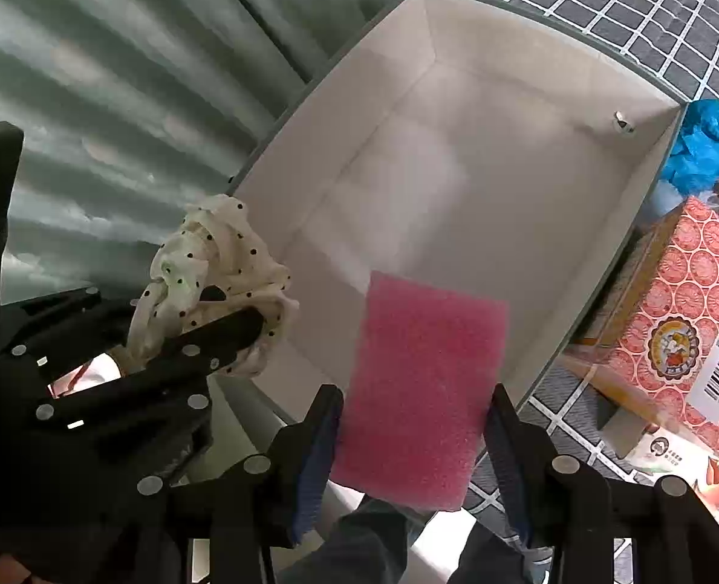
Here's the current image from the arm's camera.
The actual distance between the spot at (187, 341) and the spot at (664, 29) is close to 48 cm.
The spot at (699, 201) appears at a camera distance of 9 cm.
Straight-line distance, the spot at (381, 139) to the spot at (699, 201): 25 cm.
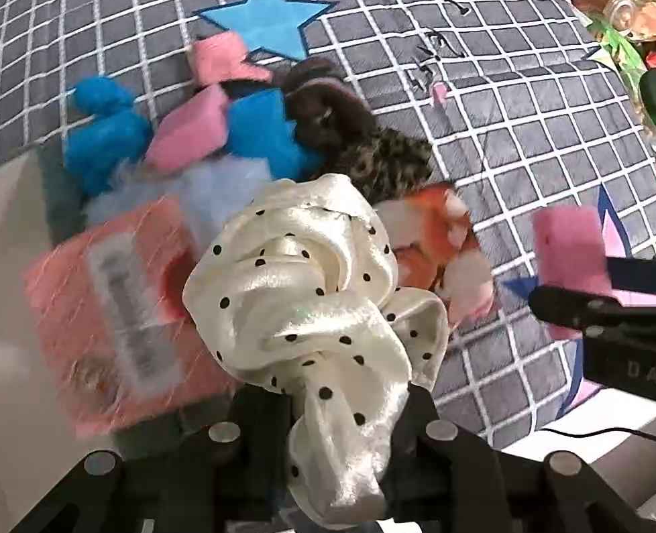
The actual distance between the spot at (410, 184) and the spot at (488, 99) is close to 17 cm.
The spot at (488, 99) appears at a camera distance of 34 cm.
Straight-line distance, the spot at (634, 416) to the spot at (419, 25): 116 cm.
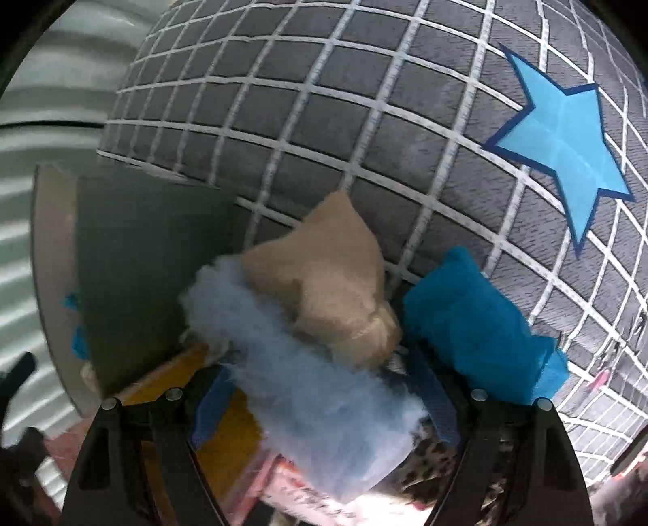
The actual distance between the spot at (139, 234) and the spot at (325, 288) is close to 9 cm.
The spot at (170, 281) appears at a camera distance of 12 cm.
Straight-line distance, the spot at (212, 153) to the spot at (306, 247): 9 cm.
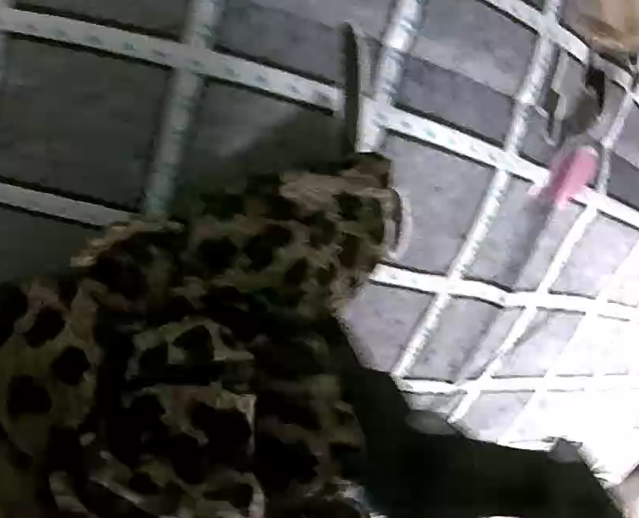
The actual distance between the spot at (464, 296) and the spot at (207, 118) is close to 18 cm.
The spot at (305, 20) appears at a camera distance of 18 cm.
Straight-line distance, the spot at (95, 87) to the spot at (216, 150): 6 cm.
